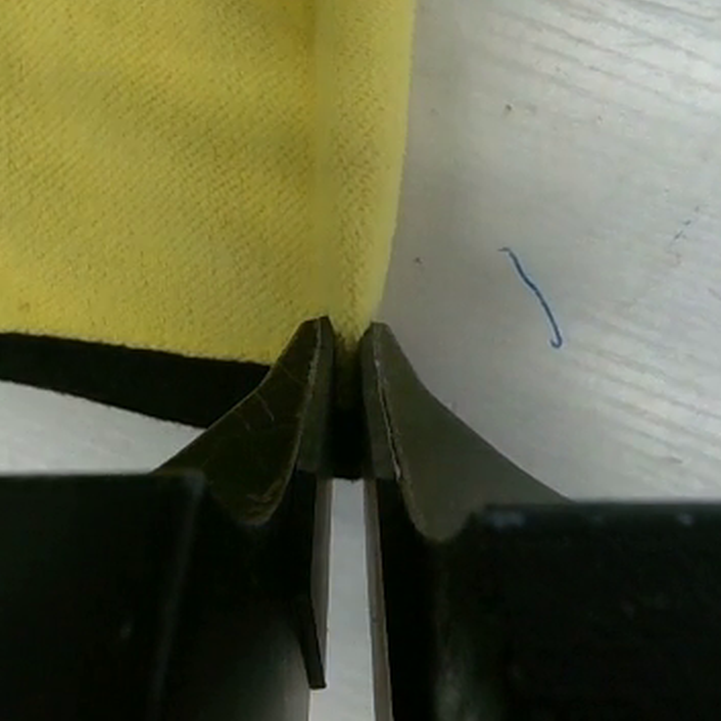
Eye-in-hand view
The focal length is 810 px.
Input: Which way should the wrist camera pan, left or right, to bring the blue fleck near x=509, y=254 to the middle of the image?
Output: Right
Input: Suppose the image is mirrored across its horizontal midline. Is the blue fleck then right or left of centre?
Output: Right
